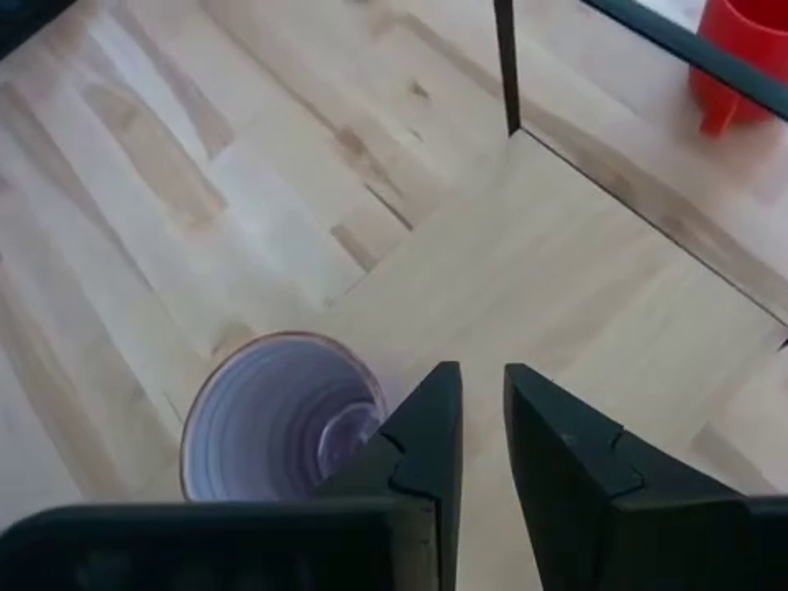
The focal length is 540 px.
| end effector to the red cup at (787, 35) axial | 0.22 meters |
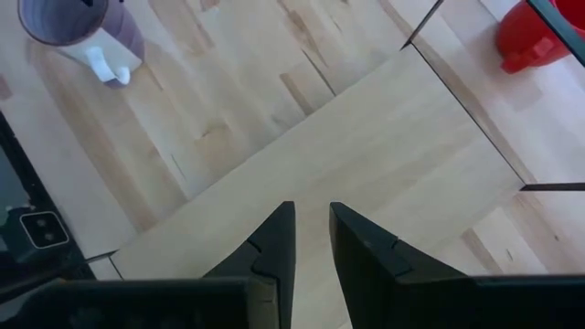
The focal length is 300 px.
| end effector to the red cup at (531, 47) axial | 0.23 meters |
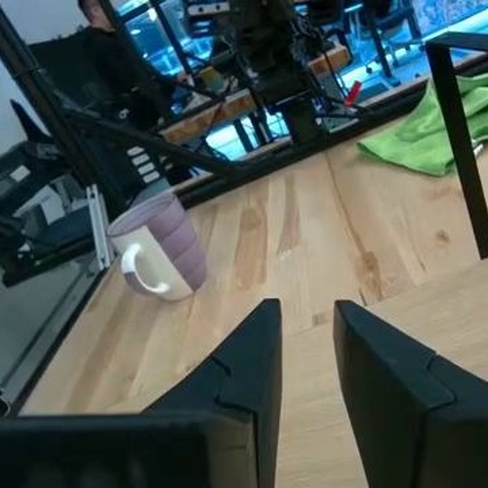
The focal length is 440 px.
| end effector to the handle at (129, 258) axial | 0.31 meters |
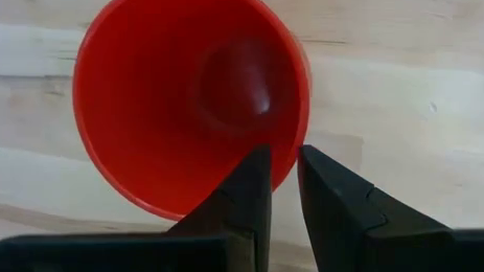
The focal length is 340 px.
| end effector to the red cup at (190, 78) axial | 0.08 meters |
